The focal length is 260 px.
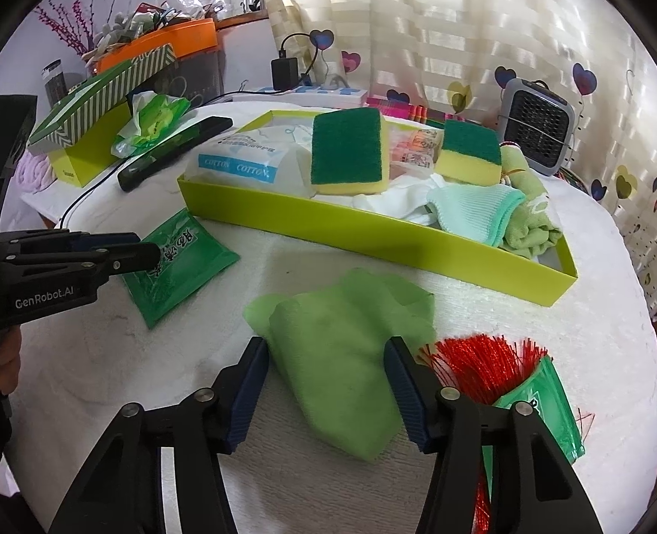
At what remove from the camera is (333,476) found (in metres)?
0.085

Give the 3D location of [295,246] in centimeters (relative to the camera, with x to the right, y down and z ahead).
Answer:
(-2.1, -1.3, 16.7)

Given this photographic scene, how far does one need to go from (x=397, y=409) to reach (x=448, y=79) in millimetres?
531

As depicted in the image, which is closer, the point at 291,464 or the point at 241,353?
the point at 291,464

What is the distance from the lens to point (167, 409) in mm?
64

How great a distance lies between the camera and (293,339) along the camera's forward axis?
106 mm

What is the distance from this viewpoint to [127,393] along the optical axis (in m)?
0.100

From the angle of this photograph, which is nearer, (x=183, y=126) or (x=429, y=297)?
(x=429, y=297)

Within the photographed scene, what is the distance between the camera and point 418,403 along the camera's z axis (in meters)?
0.071

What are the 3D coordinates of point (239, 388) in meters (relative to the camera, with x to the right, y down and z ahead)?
(-0.029, 0.040, 0.076)

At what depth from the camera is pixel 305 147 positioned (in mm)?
174

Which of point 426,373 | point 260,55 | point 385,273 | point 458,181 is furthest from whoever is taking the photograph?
point 260,55

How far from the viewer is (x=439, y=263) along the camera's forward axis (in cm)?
14.3

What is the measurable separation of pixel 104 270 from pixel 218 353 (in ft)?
0.247

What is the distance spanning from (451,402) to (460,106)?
53.1cm

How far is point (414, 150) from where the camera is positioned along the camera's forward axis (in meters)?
0.182

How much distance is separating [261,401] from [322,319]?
0.157 feet

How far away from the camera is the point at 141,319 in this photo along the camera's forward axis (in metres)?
0.130

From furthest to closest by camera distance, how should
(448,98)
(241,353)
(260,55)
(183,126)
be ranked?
1. (260,55)
2. (448,98)
3. (183,126)
4. (241,353)

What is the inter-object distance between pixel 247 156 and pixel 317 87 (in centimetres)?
39.0

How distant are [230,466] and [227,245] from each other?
0.134 m

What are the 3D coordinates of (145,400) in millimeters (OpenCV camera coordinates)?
(-96, 69, 100)

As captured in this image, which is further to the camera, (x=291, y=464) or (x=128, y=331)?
(x=128, y=331)
